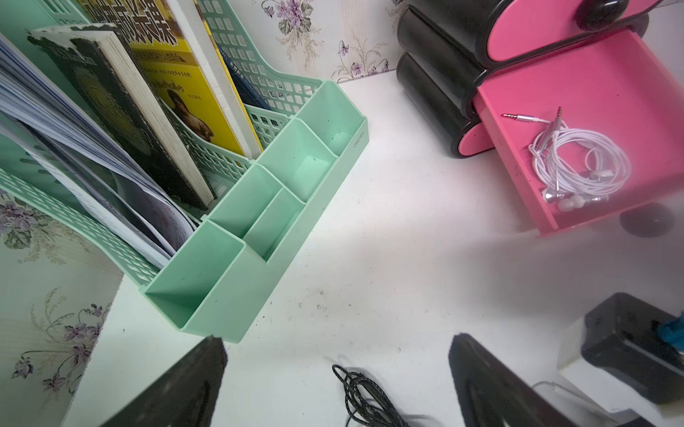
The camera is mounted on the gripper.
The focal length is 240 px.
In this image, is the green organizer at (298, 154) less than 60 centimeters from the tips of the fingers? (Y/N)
Y

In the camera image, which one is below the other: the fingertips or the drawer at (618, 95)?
the fingertips

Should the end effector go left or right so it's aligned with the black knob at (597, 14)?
right

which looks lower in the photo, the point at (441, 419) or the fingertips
the point at (441, 419)

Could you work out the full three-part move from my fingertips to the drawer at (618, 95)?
30.2 centimeters to the right, 7.5 centimeters up and 21.9 centimeters forward

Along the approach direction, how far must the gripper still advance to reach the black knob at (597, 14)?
18.6 centimeters

